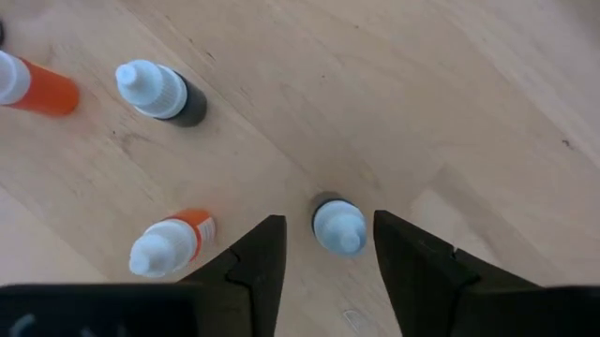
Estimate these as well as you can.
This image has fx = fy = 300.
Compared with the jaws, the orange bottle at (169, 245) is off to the left.
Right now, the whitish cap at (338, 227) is 0.018 metres from the gripper tips.
